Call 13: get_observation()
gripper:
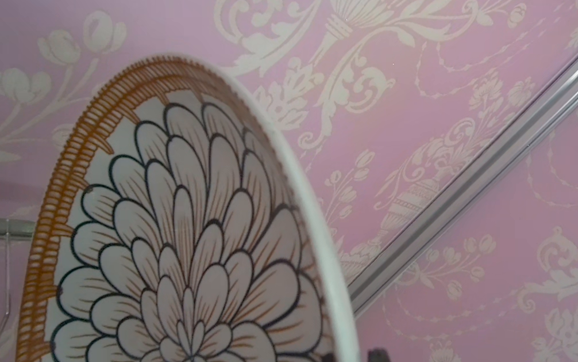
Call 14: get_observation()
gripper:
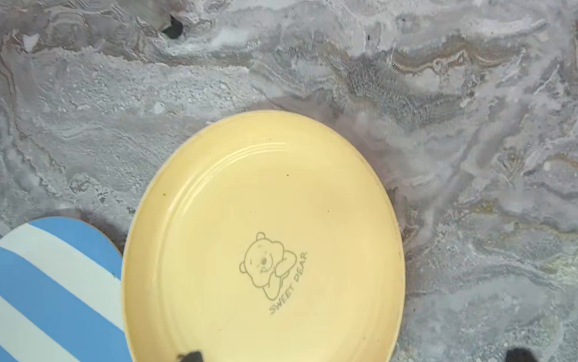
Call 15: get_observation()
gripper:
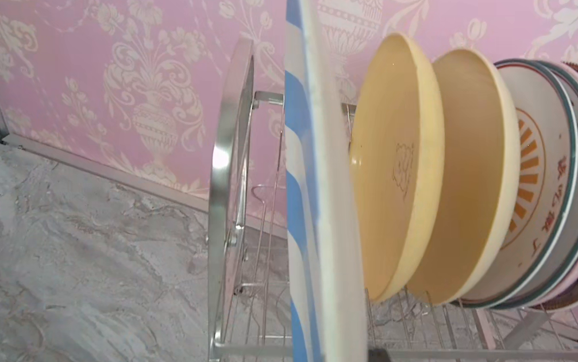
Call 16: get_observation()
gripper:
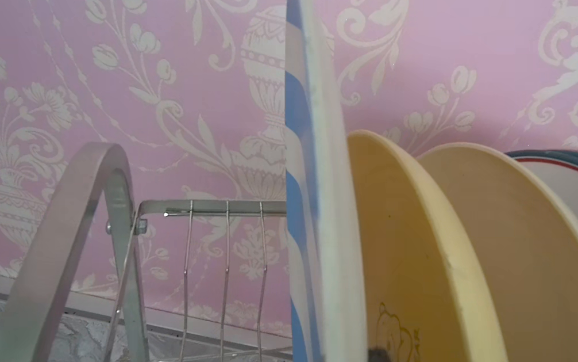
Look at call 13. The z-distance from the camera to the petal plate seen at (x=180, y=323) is 0.17 m.
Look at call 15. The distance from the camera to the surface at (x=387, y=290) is 0.26 m.
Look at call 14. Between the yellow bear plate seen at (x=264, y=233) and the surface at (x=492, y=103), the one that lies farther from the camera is the yellow bear plate seen at (x=264, y=233).
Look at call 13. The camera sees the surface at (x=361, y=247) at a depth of 0.55 m.
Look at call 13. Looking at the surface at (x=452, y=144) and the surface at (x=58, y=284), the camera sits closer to the surface at (x=58, y=284).
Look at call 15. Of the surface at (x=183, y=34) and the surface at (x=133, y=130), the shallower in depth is the surface at (x=183, y=34).
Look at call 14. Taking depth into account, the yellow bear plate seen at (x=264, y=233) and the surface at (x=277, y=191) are 0.03 m apart.
